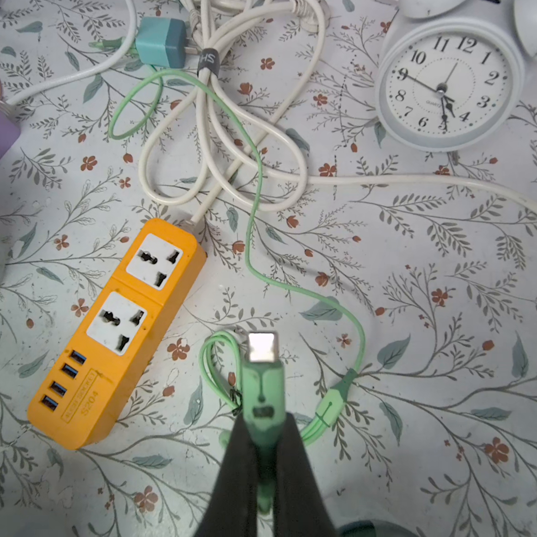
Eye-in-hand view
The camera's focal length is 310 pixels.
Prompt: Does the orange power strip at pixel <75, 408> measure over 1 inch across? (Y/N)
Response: Y.

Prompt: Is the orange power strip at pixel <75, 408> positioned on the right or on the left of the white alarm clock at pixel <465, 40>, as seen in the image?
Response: left

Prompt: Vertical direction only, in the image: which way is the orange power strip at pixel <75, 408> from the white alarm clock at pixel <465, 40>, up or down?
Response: down

